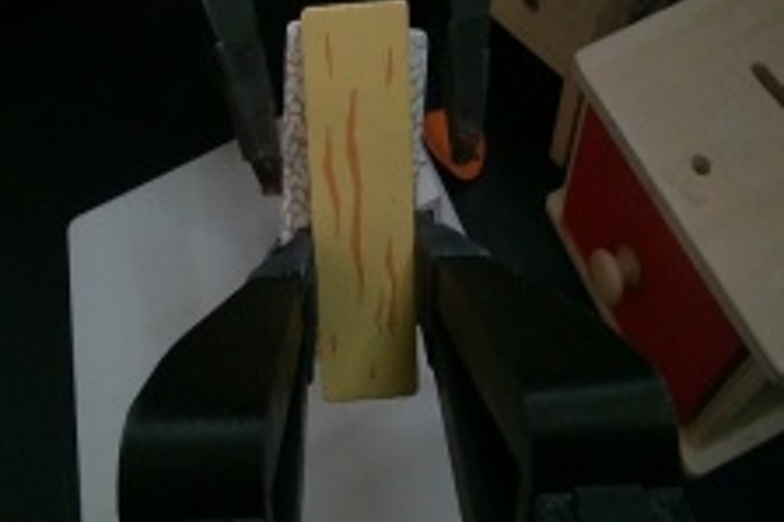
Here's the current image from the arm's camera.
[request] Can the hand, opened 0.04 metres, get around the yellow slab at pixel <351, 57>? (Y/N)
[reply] Y
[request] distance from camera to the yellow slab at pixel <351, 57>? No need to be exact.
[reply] Approximately 13 centimetres
